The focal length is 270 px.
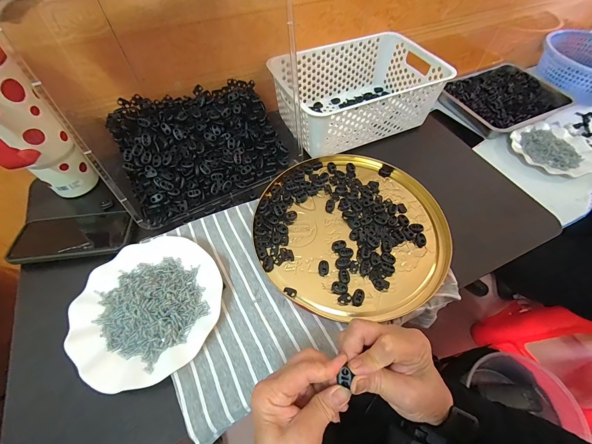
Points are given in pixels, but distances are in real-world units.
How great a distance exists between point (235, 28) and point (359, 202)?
0.365m

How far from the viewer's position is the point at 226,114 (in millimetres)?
476

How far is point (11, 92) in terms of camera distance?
1.097 ft

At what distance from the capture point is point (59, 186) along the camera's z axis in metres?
0.444

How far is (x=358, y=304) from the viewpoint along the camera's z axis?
0.361 m

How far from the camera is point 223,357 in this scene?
32.8 centimetres

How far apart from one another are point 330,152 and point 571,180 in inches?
23.07

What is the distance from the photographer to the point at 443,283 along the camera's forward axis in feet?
1.238

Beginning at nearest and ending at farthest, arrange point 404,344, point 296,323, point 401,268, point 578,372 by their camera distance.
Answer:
point 404,344 < point 296,323 < point 401,268 < point 578,372

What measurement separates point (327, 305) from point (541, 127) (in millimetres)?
791

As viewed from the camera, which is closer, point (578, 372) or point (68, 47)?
point (68, 47)

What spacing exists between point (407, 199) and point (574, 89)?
817 mm

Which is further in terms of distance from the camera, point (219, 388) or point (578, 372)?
point (578, 372)

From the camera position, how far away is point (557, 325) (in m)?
0.770

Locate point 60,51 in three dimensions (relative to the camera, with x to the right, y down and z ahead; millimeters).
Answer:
(-332, -241, 380)

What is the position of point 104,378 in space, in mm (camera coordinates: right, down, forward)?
(-212, 173, 297)

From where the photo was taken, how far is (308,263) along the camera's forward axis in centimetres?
39.7

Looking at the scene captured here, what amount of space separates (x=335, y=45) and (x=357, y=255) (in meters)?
0.447

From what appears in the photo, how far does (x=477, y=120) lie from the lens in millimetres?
714

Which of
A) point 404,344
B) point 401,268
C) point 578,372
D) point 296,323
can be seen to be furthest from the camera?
point 578,372

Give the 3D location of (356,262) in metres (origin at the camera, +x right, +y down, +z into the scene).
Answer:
(0.089, 0.059, 0.394)

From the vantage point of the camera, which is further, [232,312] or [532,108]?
[532,108]

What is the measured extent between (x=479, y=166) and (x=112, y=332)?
0.670m
